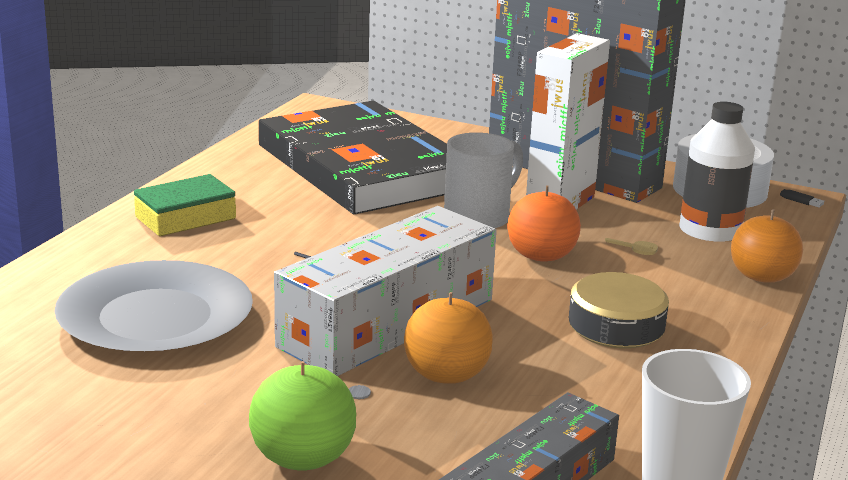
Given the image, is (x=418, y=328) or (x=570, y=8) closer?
(x=418, y=328)

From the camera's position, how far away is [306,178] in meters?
1.45

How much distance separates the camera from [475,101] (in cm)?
185.9

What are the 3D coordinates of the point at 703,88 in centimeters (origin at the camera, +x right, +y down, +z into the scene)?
(36.3, -19.7, 171.6)

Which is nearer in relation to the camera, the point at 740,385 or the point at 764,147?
the point at 740,385

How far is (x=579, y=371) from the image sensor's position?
1.10 metres

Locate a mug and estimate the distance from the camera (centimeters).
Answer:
(481, 176), 132.2 centimeters

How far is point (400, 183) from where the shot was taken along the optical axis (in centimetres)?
138.9

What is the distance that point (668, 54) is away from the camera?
4.527 ft

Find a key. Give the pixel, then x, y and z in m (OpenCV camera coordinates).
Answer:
[637, 246], at (0.213, 0.006, 1.317)

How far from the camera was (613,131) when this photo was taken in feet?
4.64

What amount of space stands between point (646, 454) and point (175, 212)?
584 mm

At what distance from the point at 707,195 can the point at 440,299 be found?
387mm

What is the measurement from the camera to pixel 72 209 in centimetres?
293.2

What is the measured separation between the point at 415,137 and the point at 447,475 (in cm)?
66.5

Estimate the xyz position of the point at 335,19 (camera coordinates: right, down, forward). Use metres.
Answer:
(-0.262, -0.654, 3.919)

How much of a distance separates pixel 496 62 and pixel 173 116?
2153 millimetres

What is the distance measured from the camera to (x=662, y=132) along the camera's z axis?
142.3cm

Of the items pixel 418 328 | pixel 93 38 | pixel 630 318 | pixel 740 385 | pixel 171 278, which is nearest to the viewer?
pixel 740 385
